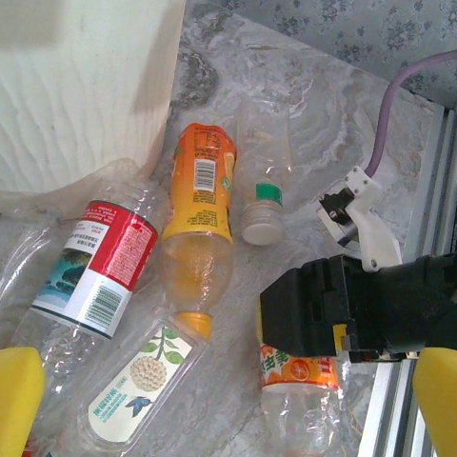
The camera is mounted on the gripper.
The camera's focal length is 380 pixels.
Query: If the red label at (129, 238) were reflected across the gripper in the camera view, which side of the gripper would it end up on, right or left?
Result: Right
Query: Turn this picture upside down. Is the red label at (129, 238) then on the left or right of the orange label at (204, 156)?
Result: Right
